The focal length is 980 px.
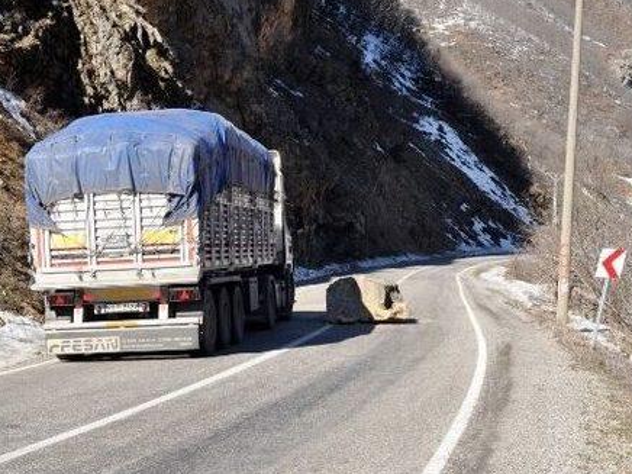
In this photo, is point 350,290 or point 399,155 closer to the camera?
point 350,290

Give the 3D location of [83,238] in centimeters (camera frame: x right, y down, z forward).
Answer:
(-326, 2, 1366)

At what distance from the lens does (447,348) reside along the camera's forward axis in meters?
15.3

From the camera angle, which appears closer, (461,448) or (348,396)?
(461,448)

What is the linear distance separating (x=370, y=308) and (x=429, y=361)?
584 centimetres

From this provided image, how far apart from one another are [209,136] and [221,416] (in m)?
6.55

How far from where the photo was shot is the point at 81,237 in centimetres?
1366

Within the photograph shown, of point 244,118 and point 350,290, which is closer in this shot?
point 350,290

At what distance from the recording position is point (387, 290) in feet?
64.7

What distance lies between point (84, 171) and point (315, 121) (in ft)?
142

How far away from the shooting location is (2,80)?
28337mm

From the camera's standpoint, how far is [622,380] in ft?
42.8

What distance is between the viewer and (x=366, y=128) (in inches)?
2549

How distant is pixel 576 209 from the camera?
31737 mm

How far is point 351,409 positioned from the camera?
9.70 meters

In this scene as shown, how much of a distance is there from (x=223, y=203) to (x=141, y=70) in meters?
19.1

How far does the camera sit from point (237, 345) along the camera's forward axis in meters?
15.9

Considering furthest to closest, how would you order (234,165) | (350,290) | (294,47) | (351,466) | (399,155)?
(399,155)
(294,47)
(350,290)
(234,165)
(351,466)

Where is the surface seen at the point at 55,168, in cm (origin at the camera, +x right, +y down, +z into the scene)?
(-368, -96, 1377)

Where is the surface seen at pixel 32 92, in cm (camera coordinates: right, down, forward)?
(-839, -429, 2883)

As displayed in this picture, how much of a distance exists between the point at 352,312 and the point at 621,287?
851cm

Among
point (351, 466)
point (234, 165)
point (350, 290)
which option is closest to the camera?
point (351, 466)

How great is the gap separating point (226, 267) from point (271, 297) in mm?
3942
